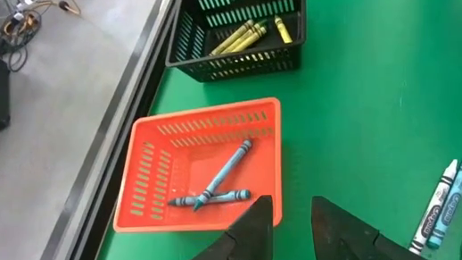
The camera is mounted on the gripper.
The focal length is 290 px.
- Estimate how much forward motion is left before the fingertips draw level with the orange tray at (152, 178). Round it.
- 7in
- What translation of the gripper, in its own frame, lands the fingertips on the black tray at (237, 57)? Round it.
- 2in to the left / 2in up / 9in forward
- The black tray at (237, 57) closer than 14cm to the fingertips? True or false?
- False
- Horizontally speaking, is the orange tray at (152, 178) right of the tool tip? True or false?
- False
